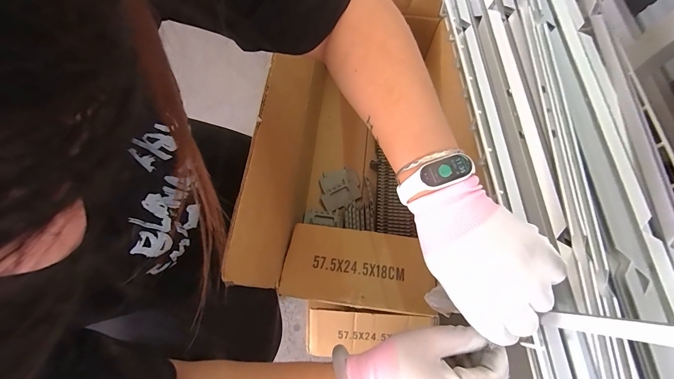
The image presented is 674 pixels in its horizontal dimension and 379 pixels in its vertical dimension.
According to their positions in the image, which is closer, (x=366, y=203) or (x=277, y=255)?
(x=277, y=255)

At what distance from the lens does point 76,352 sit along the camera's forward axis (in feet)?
0.788

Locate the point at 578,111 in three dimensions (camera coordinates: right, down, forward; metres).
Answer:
(0.246, -0.079, 0.312)

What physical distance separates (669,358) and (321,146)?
645 mm

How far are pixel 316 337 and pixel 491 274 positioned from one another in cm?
38.5

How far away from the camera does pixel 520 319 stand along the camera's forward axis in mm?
234

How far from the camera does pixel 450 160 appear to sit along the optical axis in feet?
0.849

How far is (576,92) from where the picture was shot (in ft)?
1.044

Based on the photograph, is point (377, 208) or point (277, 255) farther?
point (377, 208)

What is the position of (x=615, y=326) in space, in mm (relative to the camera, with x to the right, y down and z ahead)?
(185, 91, 203)

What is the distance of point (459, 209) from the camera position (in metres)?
0.255

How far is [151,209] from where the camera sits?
308 mm

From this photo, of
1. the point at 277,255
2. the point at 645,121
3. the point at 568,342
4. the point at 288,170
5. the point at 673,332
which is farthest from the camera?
the point at 288,170

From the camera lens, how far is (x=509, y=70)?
0.342 meters

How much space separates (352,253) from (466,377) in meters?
0.266

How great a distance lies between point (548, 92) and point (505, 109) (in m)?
0.040

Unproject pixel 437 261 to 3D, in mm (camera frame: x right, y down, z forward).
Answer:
(87, 62, 264)

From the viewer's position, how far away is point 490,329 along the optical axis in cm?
25.0

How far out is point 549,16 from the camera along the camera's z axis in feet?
1.164

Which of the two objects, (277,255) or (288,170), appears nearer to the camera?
(277,255)

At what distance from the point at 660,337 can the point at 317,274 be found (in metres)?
0.371

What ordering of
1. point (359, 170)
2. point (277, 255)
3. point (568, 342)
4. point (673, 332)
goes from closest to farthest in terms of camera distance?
point (673, 332), point (568, 342), point (277, 255), point (359, 170)

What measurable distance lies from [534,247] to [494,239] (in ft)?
0.087
